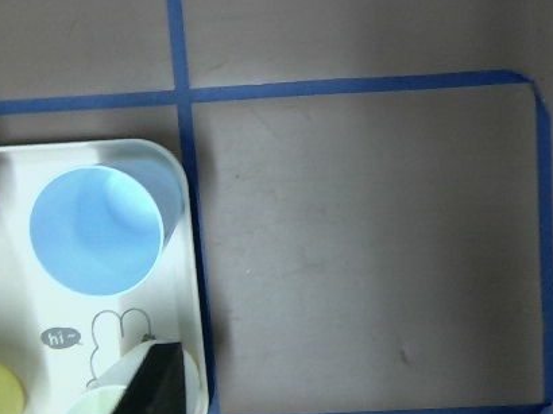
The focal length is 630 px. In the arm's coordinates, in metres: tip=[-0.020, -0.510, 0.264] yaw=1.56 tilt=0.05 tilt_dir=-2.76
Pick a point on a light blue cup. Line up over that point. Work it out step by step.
Light blue cup: pixel (100, 229)
Spot straight below the gripper: (361, 189)
Gap right in the image ≈ -0.172 m
Gap up in the image ≈ -0.020 m
Image right, in the arm's axes = (cos(yaw), sin(yaw)) = (cos(1.56), sin(1.56)) = (0.011, 1.000)
Image up, in the arm's axes = (-sin(yaw), cos(yaw)) = (-1.000, 0.011)
Move = gap right * image right + gap up * image up = -0.172 * (0.011, 1.000) + (-0.020) * (-1.000, 0.011) = (0.018, -0.172) m
Goal = tip + move = (-0.020, -0.510) + (0.018, -0.172) = (-0.002, -0.682) m
Distance to move = sqrt(0.018^2 + (-0.172)^2) = 0.173 m
Already lined up (within 0.02 m)? 0.173 >= 0.02, so no
